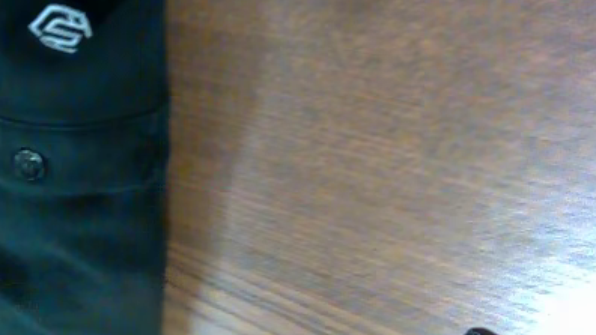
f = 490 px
[request] Between the surface at (553, 0) and the surface at (63, 191), how far is it? I need it in cm.
[reply] About 16.5 cm, straight-line.
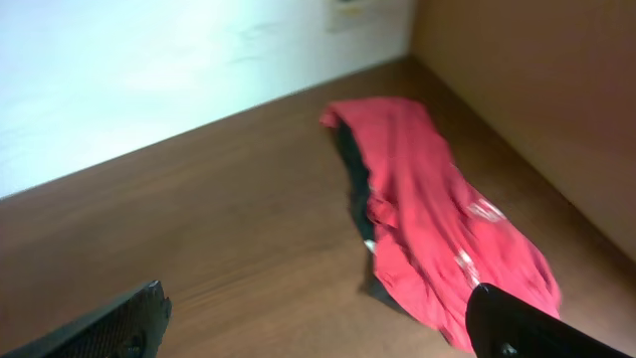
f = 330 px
[request] Between the surface at (572, 66) and the surface at (434, 108), how far is it? I need it in cm.
[reply] About 28.1 cm, straight-line.
